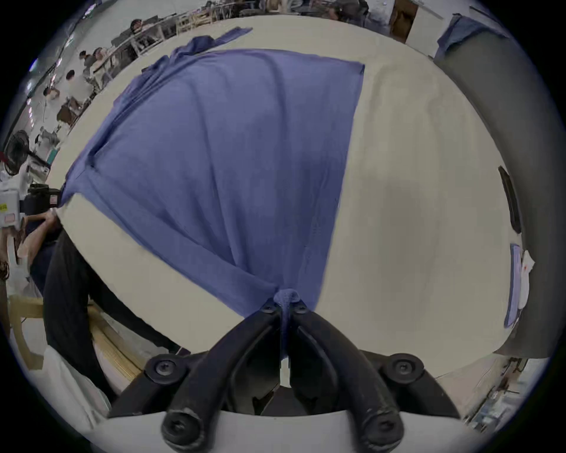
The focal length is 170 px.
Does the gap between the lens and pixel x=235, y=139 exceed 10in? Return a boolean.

False

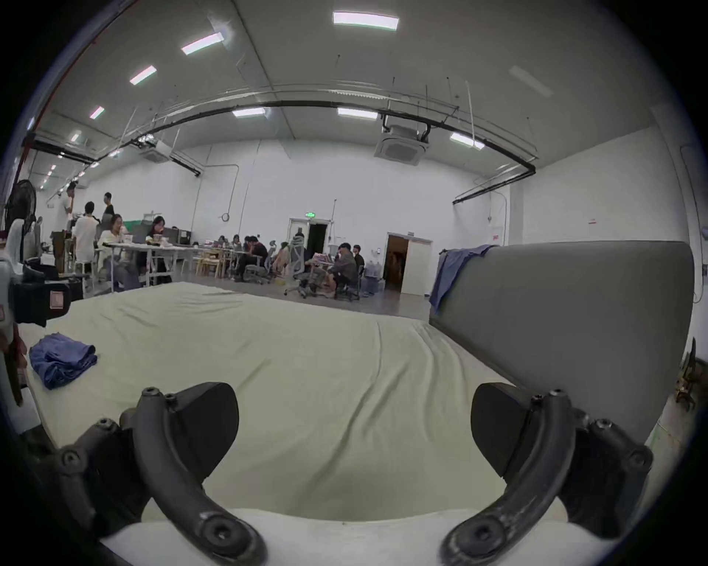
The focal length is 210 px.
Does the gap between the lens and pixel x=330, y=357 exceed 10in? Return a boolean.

True

